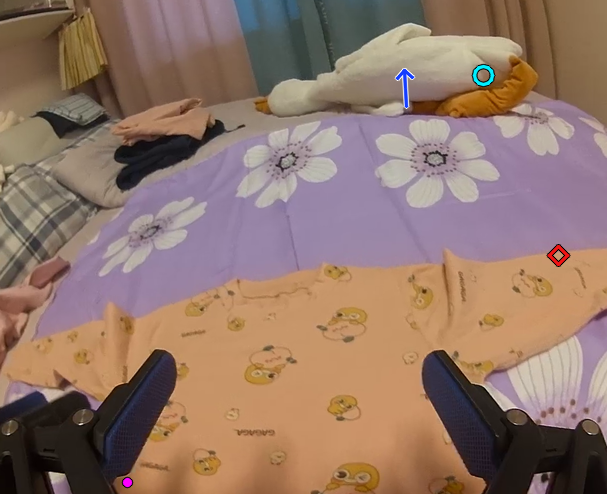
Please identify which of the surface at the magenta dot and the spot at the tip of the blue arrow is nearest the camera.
The surface at the magenta dot is closer to the camera.

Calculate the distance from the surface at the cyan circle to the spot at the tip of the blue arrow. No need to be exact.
About 18 centimeters, straight-line.

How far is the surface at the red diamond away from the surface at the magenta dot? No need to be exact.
approx 53 centimeters

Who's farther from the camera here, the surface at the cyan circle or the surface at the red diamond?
The surface at the cyan circle is further away.

